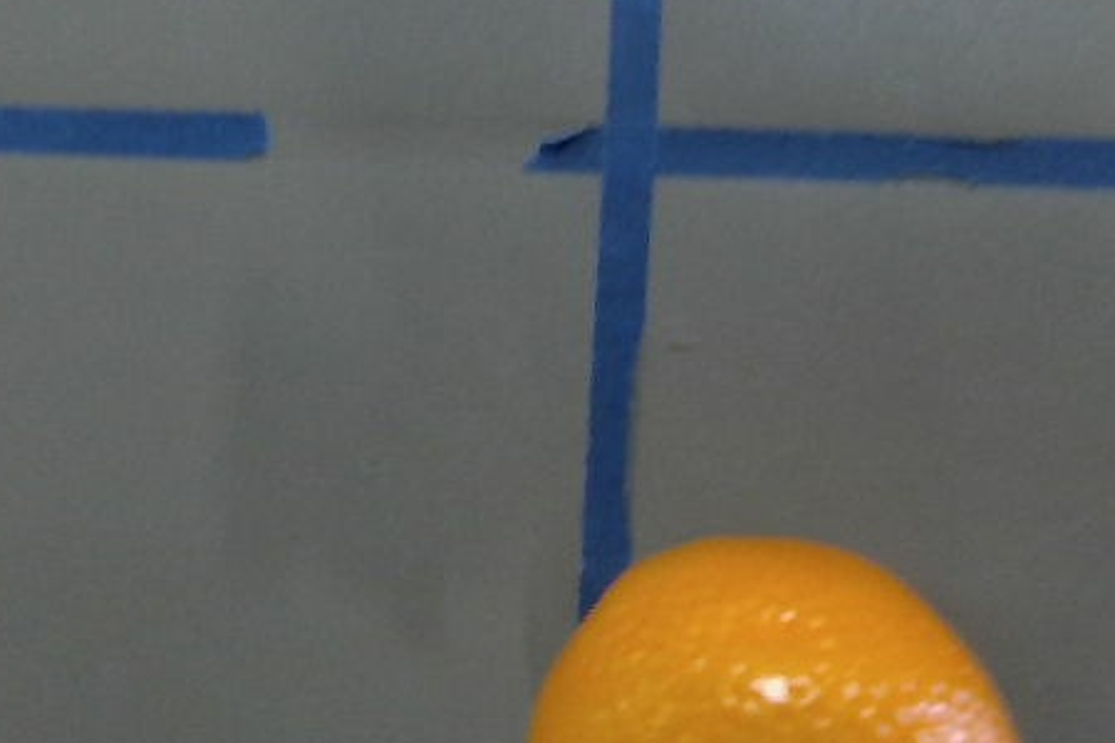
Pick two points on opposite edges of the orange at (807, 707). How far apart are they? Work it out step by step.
Real span ≈ 7.2 cm
Endpoints: (536, 707), (1002, 707)
Apparent span = 1002 - 536 = 466 px
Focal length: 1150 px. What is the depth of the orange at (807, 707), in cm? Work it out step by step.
Distance = focal length * real span / apparent span = 1150 * 7.2 / 466 = 17.8 cm
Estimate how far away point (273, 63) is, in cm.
23.0
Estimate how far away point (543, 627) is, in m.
0.215
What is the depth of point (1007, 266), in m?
0.214
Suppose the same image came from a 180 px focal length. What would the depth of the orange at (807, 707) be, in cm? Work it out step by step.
Distance = focal length * real span / apparent span = 180 * 7.2 / 466 = 2.8 cm
